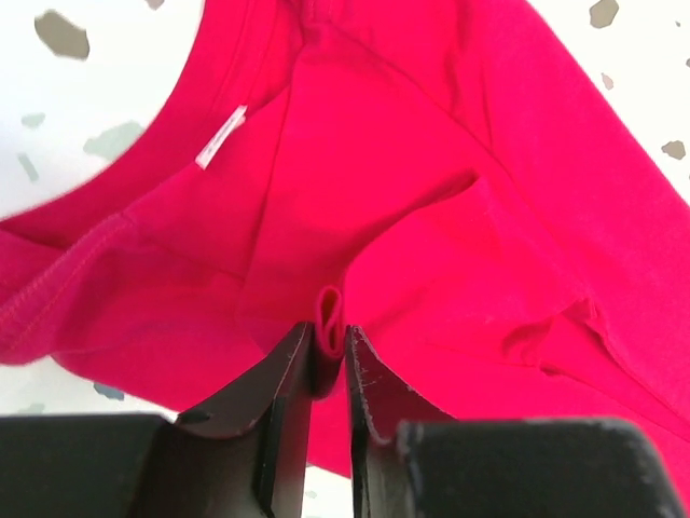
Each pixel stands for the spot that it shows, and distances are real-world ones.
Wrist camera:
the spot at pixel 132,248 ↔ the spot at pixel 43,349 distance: 48 millimeters
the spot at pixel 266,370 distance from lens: 98 millimeters
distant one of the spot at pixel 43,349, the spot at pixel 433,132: The spot at pixel 433,132
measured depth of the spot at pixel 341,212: 191 millimeters
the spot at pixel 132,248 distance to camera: 162 millimeters
